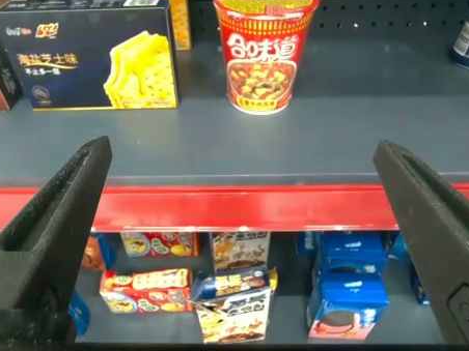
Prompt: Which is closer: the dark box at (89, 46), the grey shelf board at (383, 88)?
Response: dark box

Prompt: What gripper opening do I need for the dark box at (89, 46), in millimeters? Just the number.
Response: 104

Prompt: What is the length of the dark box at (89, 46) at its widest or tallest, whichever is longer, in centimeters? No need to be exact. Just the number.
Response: 16

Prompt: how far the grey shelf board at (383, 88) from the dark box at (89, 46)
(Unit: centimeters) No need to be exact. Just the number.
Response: 31

